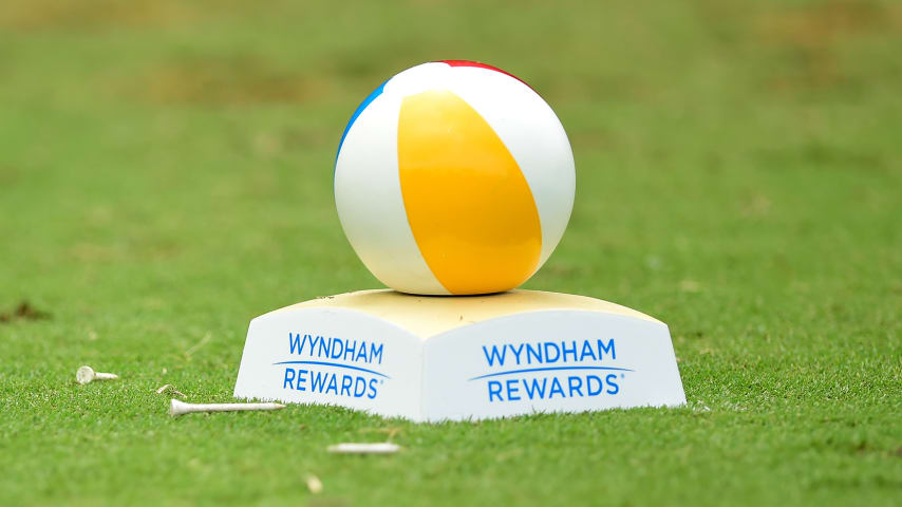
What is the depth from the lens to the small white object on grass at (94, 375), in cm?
560.2
